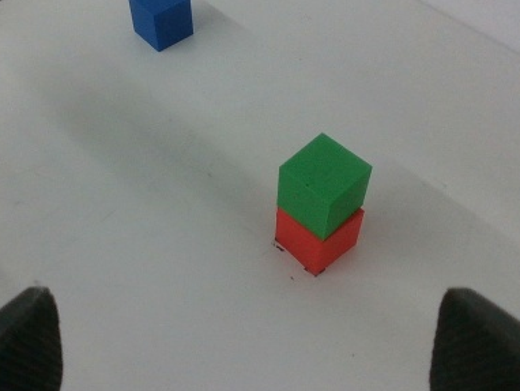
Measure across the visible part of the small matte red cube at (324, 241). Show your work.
Real span ~ 6.6 cm
Opposite edges: (278, 241), (357, 241)
Span in pixels = 357 - 278 = 79 px
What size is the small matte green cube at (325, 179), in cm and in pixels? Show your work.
Real span ~ 6.6 cm
Opposite edges: (296, 218), (348, 150)
Span in pixels = sqrt((348 - 296)**2 + (218 - 150)**2) = 86 px
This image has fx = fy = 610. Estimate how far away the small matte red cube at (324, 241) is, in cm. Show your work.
Distance = focal length * real span / span in pixels = 610 * 6.6 / 79 = 51.0 cm
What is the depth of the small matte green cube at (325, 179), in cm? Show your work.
Distance = focal length * real span / span in pixels = 610 * 6.6 / 86 = 46.8 cm
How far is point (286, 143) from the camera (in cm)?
60.7
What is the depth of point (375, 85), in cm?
65.0
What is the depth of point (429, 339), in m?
0.482
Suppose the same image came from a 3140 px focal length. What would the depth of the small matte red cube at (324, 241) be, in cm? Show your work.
Distance = focal length * real span / span in pixels = 3140 * 6.6 / 79 = 262.3 cm
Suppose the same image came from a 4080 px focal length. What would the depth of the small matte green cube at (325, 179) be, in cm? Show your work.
Distance = focal length * real span / span in pixels = 4080 * 6.6 / 86 = 313.1 cm
